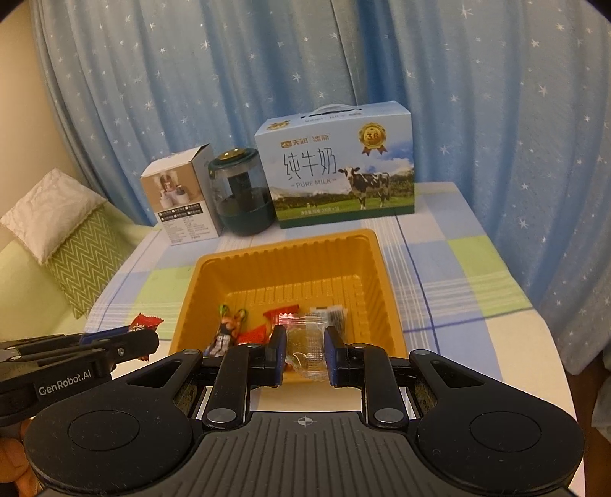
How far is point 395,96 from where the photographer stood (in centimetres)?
58.9

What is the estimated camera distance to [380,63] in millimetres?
549

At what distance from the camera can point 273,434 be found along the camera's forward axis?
2.01 inches

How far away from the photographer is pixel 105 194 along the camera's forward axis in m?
1.228

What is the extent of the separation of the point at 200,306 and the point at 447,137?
64.6 cm

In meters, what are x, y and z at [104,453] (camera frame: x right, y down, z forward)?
(-0.040, 0.037, 0.036)

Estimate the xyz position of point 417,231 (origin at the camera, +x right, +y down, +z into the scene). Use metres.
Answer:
(0.204, -0.062, 0.492)

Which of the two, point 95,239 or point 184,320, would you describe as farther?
point 95,239

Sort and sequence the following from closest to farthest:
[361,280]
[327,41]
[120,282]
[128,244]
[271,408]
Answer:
[271,408] → [361,280] → [327,41] → [120,282] → [128,244]

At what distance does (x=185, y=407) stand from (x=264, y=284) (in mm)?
379

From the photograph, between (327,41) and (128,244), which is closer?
(327,41)

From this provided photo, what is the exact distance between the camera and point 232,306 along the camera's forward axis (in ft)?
1.428

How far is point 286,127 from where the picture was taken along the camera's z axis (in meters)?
0.451

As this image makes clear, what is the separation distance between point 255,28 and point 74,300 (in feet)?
4.227

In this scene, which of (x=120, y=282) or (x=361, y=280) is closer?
(x=361, y=280)

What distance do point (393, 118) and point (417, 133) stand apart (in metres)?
0.208

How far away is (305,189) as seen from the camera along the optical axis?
52.1 cm

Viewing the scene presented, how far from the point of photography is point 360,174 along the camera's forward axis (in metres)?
0.493

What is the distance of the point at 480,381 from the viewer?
6.5 centimetres

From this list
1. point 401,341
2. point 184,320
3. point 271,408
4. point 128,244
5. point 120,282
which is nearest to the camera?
point 401,341

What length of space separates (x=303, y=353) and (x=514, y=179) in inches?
29.07

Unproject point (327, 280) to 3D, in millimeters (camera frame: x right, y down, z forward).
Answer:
(34, 24, 434)

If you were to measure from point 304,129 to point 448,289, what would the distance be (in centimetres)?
34.6
